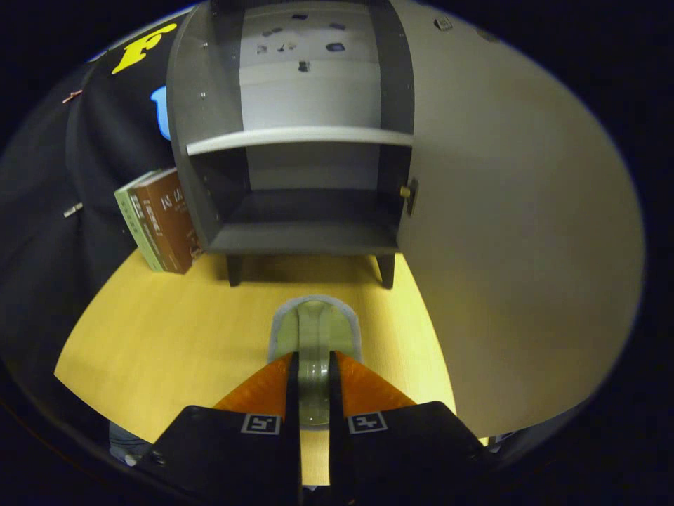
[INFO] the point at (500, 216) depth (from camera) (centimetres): 13.5
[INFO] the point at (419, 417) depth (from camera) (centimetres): 6.2
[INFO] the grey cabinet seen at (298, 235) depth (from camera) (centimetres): 36.5
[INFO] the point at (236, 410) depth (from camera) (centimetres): 7.2
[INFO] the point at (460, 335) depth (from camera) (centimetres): 17.9
